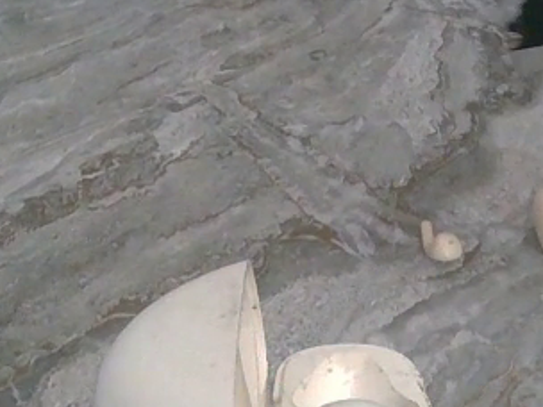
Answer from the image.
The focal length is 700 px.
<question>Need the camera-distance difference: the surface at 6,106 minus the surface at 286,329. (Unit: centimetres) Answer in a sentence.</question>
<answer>It's 14.3 centimeters farther away.</answer>
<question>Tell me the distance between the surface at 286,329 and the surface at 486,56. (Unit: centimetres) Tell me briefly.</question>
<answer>Around 27.7 centimeters, point to point.</answer>
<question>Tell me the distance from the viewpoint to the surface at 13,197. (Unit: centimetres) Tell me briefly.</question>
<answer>About 41.0 centimeters.</answer>
